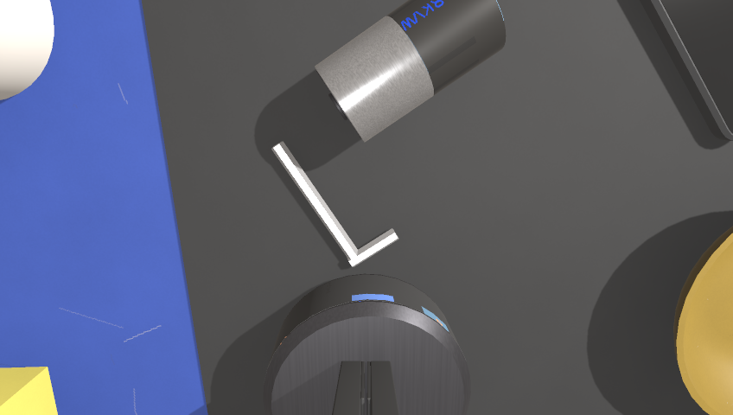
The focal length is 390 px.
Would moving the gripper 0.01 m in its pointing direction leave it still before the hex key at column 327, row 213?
Yes.

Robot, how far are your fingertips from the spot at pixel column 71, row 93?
I'd put it at 17 cm.

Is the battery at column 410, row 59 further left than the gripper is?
No.

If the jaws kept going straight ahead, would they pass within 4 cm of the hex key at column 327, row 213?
No.

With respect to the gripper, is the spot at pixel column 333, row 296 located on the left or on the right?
Easy: left.

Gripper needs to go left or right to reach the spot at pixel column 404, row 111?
Right, judging by the image.

